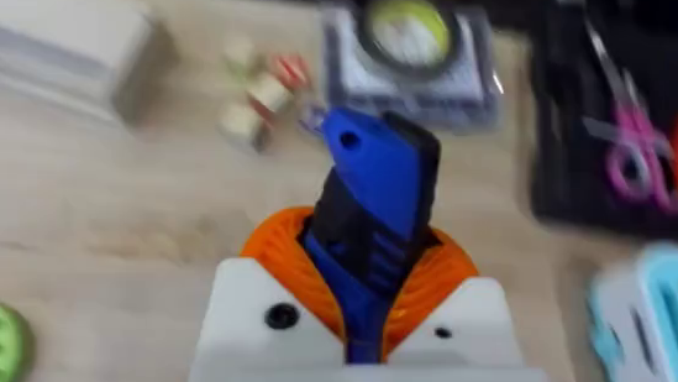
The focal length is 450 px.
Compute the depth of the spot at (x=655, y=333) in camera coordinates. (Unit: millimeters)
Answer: 345 mm.
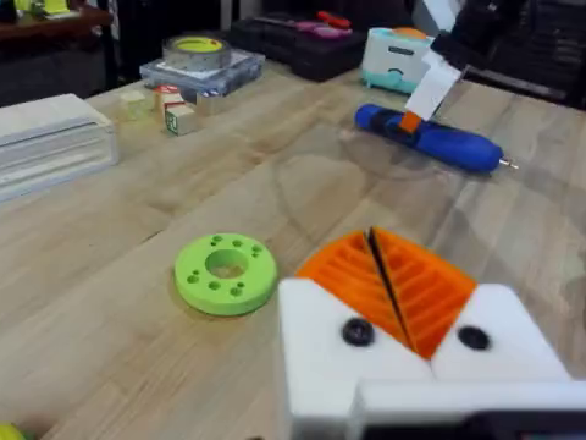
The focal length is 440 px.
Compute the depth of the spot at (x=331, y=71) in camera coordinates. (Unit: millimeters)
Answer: 826 mm.
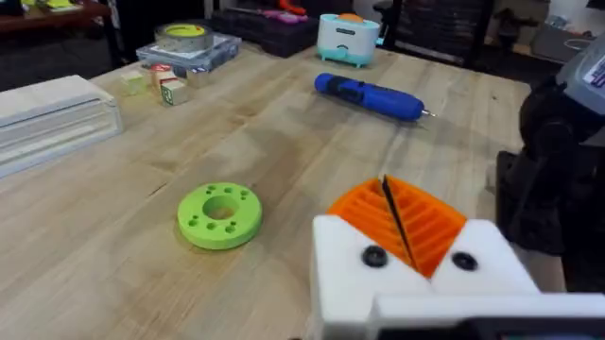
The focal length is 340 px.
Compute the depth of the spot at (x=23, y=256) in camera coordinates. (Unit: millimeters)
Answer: 324 mm.
